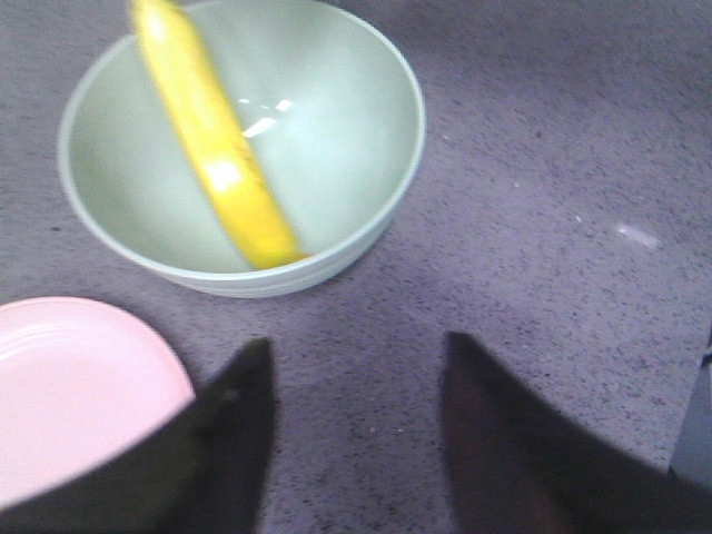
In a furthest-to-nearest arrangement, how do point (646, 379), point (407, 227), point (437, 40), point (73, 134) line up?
1. point (437, 40)
2. point (407, 227)
3. point (646, 379)
4. point (73, 134)

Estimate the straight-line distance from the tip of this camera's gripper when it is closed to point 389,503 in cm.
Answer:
20.5

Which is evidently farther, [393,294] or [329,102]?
[329,102]

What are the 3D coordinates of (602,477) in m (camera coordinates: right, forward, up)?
(0.027, 0.062, -0.026)

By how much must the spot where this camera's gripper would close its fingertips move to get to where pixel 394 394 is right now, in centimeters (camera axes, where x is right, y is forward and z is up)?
(2.2, 20.2, -5.4)

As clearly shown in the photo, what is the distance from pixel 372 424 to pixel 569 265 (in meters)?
0.16

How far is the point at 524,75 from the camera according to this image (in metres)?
0.44

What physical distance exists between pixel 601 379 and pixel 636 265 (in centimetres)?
8.3

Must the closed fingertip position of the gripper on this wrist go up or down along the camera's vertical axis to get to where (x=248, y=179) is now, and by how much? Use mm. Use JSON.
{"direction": "up", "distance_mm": 70}

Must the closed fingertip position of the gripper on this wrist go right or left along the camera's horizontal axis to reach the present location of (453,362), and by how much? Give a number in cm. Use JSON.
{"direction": "right", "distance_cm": 1.8}

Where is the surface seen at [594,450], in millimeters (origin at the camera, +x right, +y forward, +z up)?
(30, 70, -26)

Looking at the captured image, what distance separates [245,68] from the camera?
37.1 centimetres

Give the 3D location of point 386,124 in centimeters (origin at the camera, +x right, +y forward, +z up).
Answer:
(1.9, 34.3, 7.6)

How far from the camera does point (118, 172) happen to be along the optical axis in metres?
0.32

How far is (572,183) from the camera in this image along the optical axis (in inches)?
15.33

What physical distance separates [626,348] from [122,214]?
30.0cm

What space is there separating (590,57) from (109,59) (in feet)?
1.18

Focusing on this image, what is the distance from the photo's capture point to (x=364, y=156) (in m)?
0.37

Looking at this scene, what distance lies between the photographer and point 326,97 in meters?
0.37

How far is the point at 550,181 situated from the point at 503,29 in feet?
0.52

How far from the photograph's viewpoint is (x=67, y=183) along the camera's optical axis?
27.4 cm

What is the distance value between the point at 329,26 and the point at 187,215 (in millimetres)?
149

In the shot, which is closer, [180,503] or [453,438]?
[180,503]

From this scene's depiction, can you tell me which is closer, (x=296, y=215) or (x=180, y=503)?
(x=180, y=503)

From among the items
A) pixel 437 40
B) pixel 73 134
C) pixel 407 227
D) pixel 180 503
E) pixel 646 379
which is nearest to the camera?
pixel 180 503

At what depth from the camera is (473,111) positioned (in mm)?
424

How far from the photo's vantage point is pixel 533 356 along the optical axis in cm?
32.8
